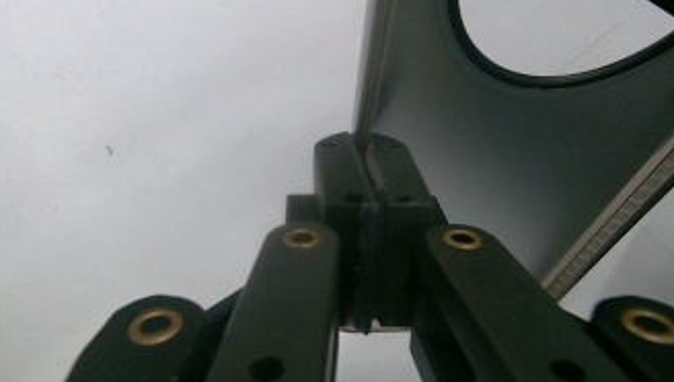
<question>I need to know which is nearer the camera, the spot at pixel (103, 9) or the thin wall at (372, 81).</question>
<answer>Out of the spot at pixel (103, 9) and the thin wall at (372, 81), closest to the camera is the thin wall at (372, 81).</answer>
<question>I'm trying to tell which is farther from the camera, the spot at pixel (280, 331) or the spot at pixel (403, 46).</question>
<answer>Of the spot at pixel (280, 331) and the spot at pixel (403, 46), the camera is farther from the spot at pixel (403, 46).</answer>
<question>camera to the spot at pixel (56, 224) distance pls
In cm, please.</question>
<answer>The camera's distance to the spot at pixel (56, 224) comes out to 20.5 centimetres.</answer>
<question>Please report the distance between the lens and the spot at pixel (105, 276). In cm, please.</question>
<answer>In this image, the depth of the spot at pixel (105, 276) is roughly 19.8 centimetres.</answer>
<question>Find the distance between the spot at pixel (177, 9) and the camera. In cm, please.</question>
<answer>The spot at pixel (177, 9) has a depth from the camera of 29.7 centimetres.</answer>
<question>Depth to the spot at pixel (652, 235), please. In cm, please.</question>
<answer>From the viewpoint of this photo, the spot at pixel (652, 235) is 28.3 centimetres away.</answer>
